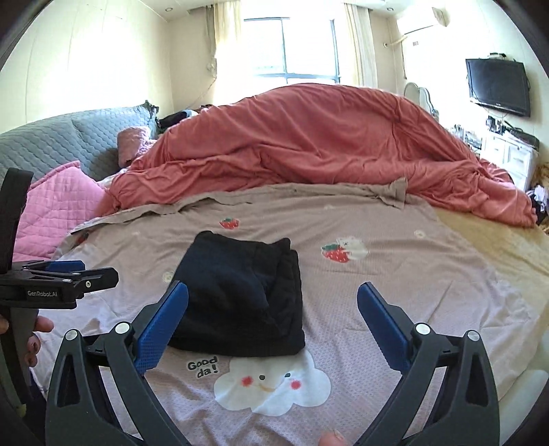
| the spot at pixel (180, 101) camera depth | 95.8 inches |
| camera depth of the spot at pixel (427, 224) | 18.3 inches |
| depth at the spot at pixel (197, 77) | 90.6 inches |
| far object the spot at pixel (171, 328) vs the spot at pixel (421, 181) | the spot at pixel (421, 181) |
